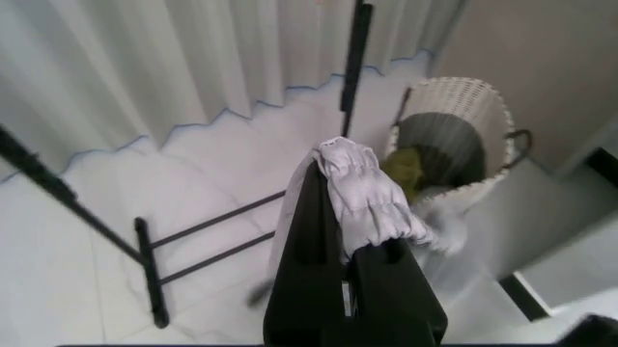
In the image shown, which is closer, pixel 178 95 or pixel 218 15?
pixel 218 15

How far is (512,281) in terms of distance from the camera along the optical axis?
1035 mm

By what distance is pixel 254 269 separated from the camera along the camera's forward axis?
1.075 m

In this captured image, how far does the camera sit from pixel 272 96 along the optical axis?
4.889 feet

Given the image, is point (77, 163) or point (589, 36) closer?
point (589, 36)

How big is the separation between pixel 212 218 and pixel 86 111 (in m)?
0.613

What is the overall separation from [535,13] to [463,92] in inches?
20.87

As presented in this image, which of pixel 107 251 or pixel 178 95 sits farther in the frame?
pixel 178 95

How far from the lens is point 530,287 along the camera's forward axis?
0.977m

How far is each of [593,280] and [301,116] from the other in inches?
46.70

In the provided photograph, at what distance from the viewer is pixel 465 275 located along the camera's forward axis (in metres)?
1.090

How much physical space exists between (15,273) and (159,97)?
78.3cm

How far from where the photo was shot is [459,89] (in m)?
1.031

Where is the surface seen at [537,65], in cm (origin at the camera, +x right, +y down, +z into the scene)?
(92.7, -44.6, 125.0)

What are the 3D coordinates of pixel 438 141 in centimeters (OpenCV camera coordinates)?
(50.1, -13.0, 119.0)

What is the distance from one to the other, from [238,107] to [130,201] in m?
0.607

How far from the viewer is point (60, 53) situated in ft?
3.229

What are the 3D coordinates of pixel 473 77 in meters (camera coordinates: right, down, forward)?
(0.798, -0.470, 1.492)

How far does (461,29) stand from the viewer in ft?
4.807

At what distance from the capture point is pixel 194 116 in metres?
1.399

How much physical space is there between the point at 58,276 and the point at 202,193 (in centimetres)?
53.8
